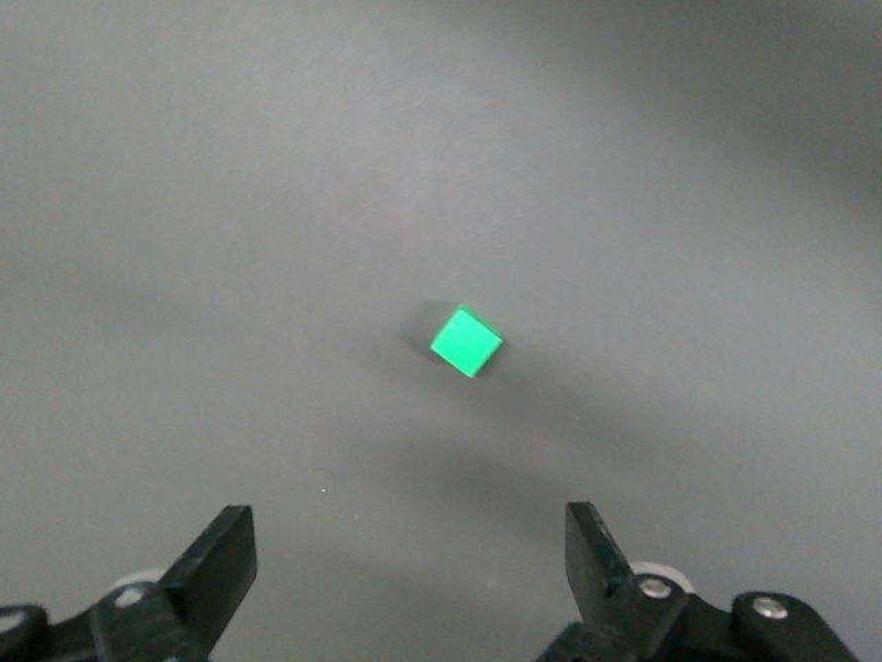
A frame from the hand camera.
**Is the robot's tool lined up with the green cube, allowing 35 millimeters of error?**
no

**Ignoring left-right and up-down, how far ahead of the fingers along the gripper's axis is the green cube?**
221 millimeters

